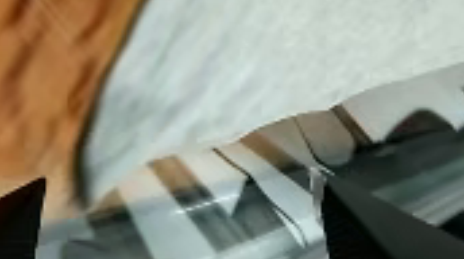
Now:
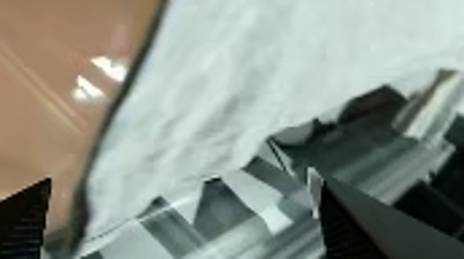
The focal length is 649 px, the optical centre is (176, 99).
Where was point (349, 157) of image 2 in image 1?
[395, 175]
